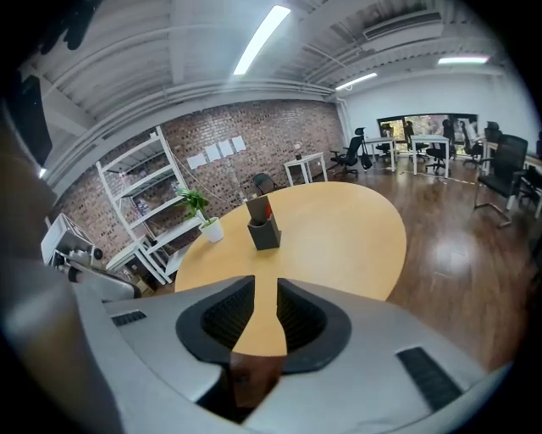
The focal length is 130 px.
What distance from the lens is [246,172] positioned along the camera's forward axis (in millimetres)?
2354

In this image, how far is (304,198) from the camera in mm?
663

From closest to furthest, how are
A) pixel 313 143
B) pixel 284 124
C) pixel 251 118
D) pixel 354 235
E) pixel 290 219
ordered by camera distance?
pixel 354 235 → pixel 290 219 → pixel 251 118 → pixel 284 124 → pixel 313 143

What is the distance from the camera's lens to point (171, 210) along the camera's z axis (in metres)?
1.78

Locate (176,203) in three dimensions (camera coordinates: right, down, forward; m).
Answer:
(-1.522, -0.181, 1.810)

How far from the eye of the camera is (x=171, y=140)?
5.108ft

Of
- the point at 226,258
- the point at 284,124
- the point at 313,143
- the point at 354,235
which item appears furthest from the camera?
the point at 313,143

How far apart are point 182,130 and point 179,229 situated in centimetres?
157.2

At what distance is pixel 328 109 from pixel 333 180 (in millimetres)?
2751

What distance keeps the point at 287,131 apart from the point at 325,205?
2870mm

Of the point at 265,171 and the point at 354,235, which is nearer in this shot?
the point at 354,235

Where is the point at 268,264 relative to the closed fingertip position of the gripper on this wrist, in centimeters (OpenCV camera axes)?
(0.2, 8.7, 23.7)

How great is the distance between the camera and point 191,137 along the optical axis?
1.72 metres

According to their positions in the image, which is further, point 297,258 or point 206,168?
point 206,168

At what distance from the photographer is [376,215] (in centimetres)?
34.0

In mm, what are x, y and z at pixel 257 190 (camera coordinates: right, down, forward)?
(-258, -496, 2528)

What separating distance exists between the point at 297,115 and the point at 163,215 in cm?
365.9

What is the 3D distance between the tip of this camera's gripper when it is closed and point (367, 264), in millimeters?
252

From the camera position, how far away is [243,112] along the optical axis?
2058mm

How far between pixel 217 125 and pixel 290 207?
2239mm

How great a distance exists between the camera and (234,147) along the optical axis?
6.997 ft

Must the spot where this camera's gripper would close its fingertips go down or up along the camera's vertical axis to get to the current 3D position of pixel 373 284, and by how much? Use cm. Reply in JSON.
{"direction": "down", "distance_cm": 7.8}

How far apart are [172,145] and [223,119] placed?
100.9 cm

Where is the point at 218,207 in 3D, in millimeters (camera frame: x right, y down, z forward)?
(-932, -138, 2200)

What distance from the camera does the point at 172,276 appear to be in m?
1.52

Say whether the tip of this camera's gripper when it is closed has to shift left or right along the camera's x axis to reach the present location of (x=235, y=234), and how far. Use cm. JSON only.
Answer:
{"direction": "left", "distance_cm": 15.7}

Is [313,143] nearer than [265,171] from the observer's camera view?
No
